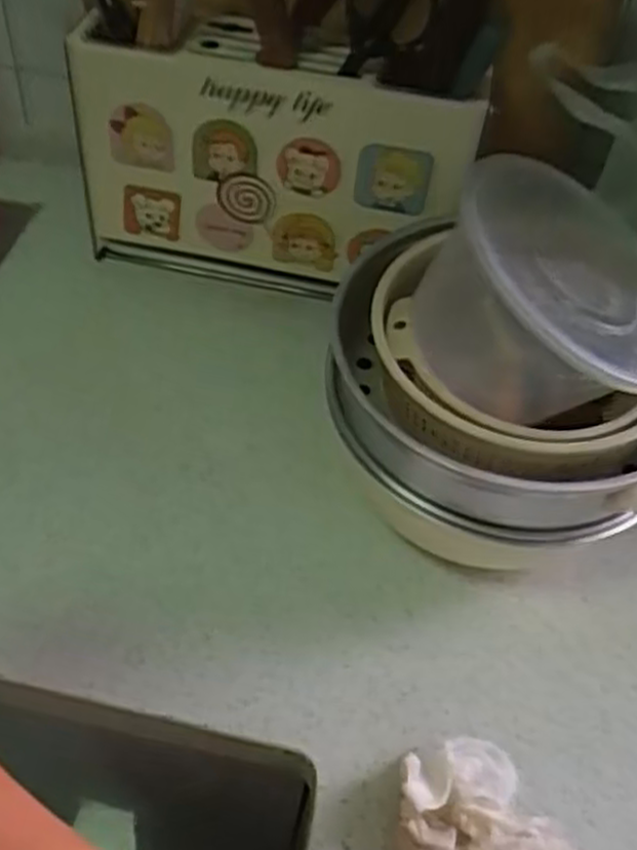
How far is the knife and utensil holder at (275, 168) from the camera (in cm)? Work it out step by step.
Opposite edges: (65, 60), (481, 134)
True size: about 39.4 cm
Size in the image = sqrt((481 - 65)^2 + (134 - 60)^2) = 423 px
Focal length: about 820 px
Depth = focal length * true size / size in the image = 820 * 39.4 / 423 = 76.4 cm
